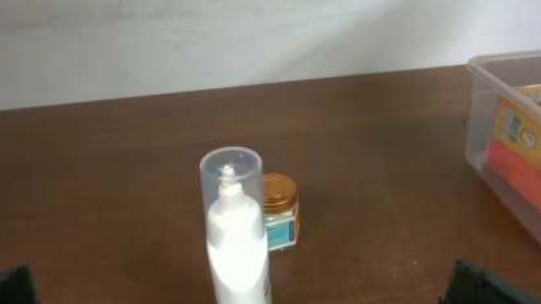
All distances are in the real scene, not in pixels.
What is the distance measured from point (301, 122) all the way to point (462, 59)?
298mm

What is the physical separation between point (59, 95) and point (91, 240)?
0.336 metres

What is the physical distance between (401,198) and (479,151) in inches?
3.60

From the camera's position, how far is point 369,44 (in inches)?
24.31

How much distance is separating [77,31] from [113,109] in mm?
118

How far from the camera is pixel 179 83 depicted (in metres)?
0.620

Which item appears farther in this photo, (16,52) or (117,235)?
(16,52)

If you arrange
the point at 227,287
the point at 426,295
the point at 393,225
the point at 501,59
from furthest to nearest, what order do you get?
the point at 501,59
the point at 393,225
the point at 426,295
the point at 227,287

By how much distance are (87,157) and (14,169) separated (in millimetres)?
82

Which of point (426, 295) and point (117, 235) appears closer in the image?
point (426, 295)

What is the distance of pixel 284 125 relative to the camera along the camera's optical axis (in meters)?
0.518

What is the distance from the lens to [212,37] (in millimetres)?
588

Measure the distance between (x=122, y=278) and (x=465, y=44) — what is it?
1.861ft

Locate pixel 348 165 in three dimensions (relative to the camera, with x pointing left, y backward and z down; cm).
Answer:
(-7.9, -43.7, 1.4)

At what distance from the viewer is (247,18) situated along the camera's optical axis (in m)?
0.580

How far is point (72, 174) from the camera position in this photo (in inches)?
17.77

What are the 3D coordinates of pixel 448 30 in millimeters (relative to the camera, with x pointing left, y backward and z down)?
(-256, -618, -176)

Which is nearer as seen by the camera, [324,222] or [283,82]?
[324,222]

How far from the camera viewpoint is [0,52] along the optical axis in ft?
1.861

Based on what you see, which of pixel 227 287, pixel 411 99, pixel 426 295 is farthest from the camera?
pixel 411 99

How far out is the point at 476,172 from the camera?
1.362 ft

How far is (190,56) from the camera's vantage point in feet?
1.967

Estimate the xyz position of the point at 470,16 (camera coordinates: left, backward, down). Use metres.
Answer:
(-0.284, -0.610, -0.194)
